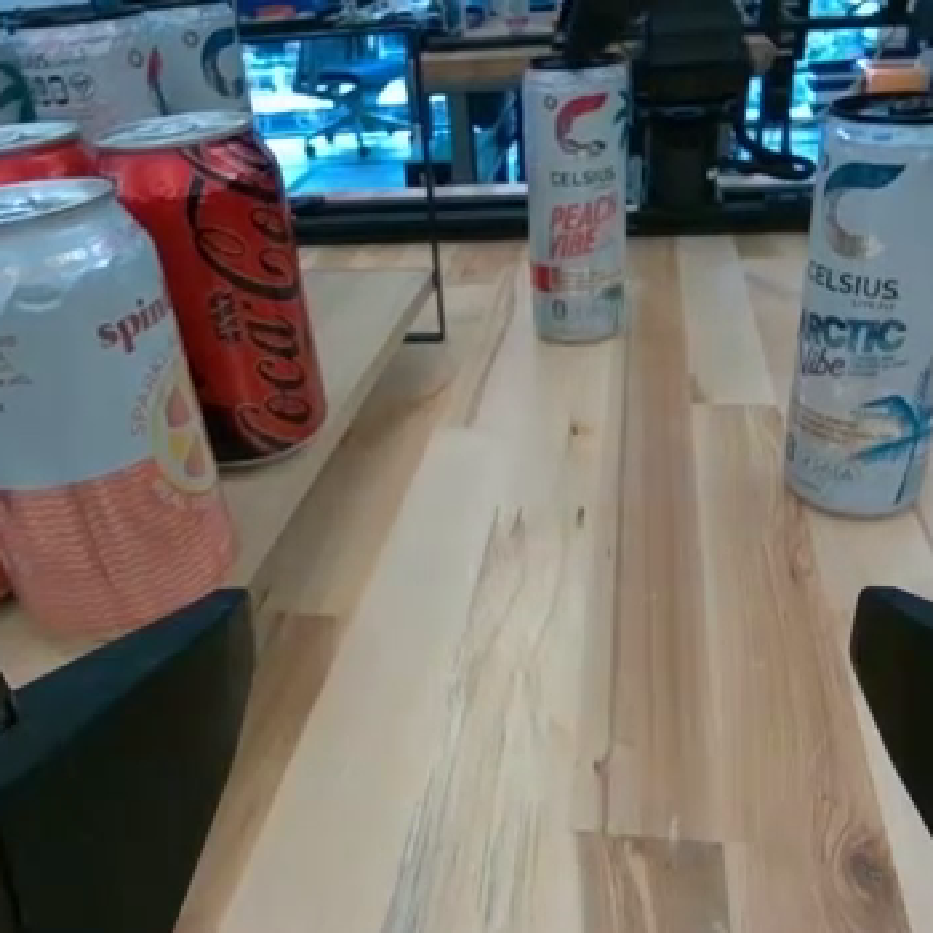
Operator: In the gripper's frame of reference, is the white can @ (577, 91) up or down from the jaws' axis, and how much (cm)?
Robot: Target offset 9.4 cm up.
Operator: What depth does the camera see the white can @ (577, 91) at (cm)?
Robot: Close to 46.1 cm.
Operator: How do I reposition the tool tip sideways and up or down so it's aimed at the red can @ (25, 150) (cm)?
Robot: It needs 16.1 cm to the left and 6.2 cm up.
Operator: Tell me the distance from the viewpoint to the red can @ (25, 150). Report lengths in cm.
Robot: The red can @ (25, 150) sits about 28.6 cm away.
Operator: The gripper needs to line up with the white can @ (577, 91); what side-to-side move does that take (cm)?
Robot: About 4.4 cm to the right.
